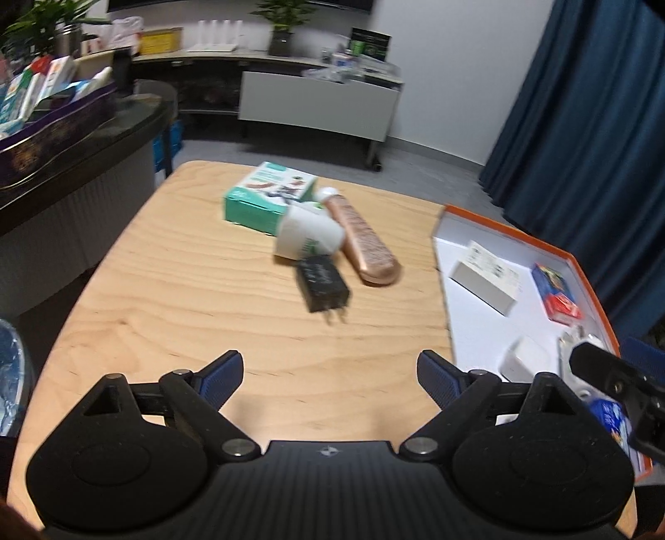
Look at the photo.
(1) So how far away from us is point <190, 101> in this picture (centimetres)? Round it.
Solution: 112 cm, roughly.
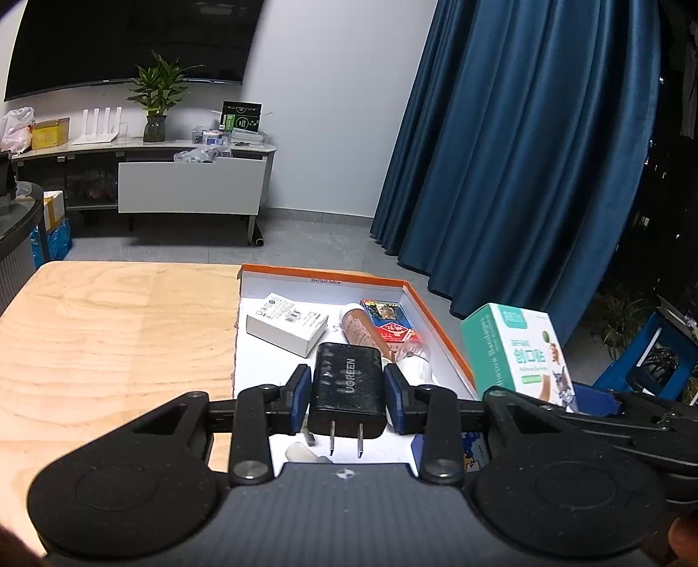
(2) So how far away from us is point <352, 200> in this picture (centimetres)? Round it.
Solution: 188 cm, roughly.
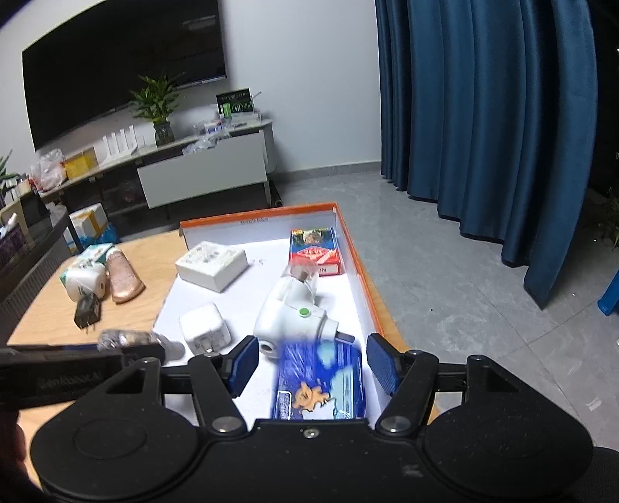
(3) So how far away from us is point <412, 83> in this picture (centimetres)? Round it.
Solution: 112 cm, roughly.
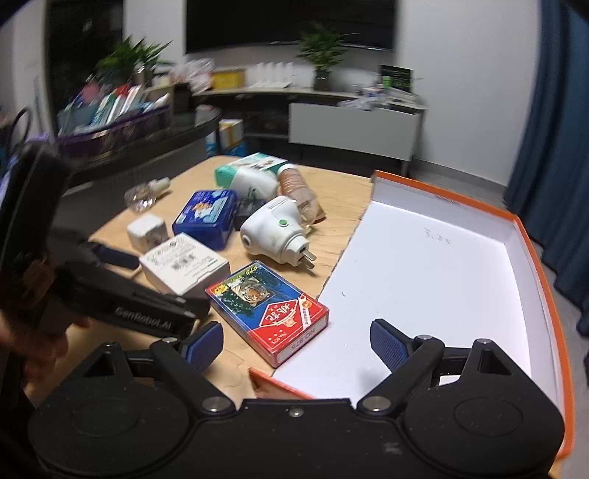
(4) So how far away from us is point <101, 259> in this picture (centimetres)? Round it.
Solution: 20 cm, roughly.
